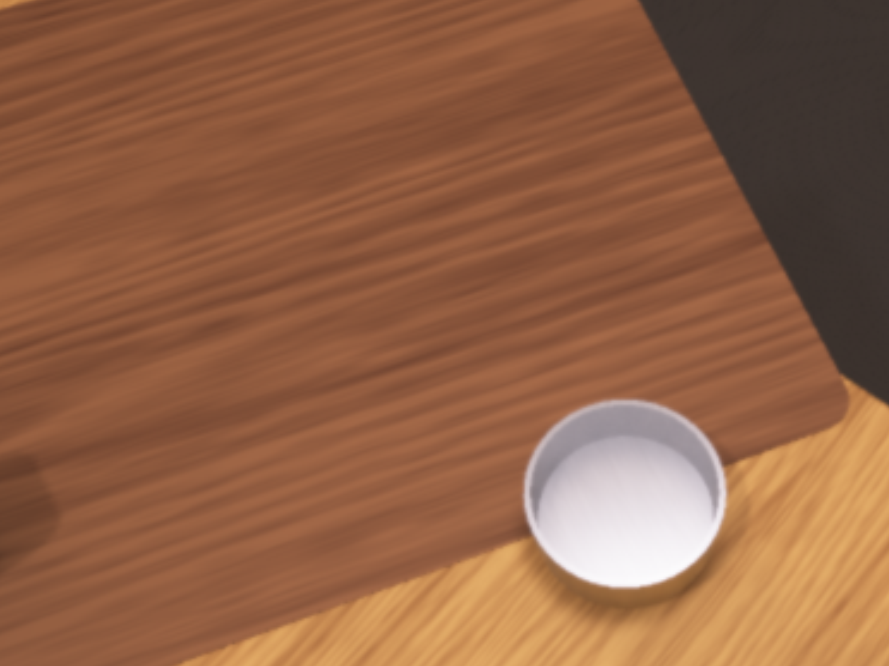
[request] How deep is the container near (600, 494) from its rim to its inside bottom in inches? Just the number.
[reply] 0.9
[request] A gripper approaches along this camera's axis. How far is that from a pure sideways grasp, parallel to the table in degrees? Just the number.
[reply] 59
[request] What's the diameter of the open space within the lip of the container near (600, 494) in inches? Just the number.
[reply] 2.4
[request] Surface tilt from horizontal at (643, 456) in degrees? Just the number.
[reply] 0
